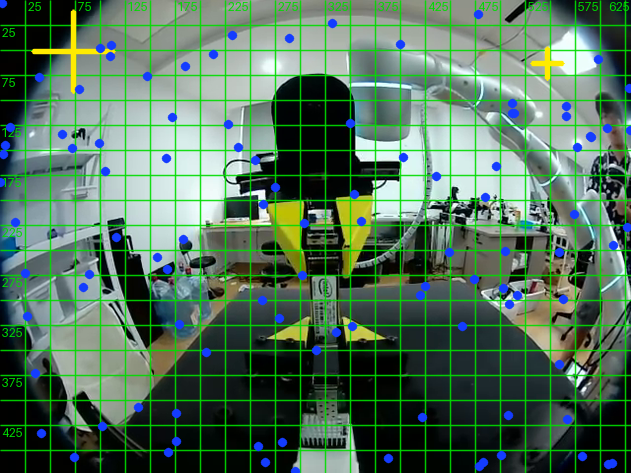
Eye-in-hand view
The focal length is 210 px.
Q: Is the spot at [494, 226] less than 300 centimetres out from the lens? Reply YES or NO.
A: YES
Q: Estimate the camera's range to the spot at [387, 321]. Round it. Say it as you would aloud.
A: forty-one centimetres
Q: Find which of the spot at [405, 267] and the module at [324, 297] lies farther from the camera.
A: the spot at [405, 267]
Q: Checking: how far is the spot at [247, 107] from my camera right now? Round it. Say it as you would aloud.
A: two hundred sixty-nine centimetres
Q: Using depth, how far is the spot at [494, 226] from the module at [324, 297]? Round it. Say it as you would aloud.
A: two hundred forty-four centimetres
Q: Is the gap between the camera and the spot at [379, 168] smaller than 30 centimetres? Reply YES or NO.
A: YES
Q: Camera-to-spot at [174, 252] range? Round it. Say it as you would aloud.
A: one hundred eighty-nine centimetres
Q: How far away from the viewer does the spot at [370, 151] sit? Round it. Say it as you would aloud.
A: two hundred sixty-five centimetres
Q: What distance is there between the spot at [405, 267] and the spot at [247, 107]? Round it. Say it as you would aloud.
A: three hundred forty-two centimetres
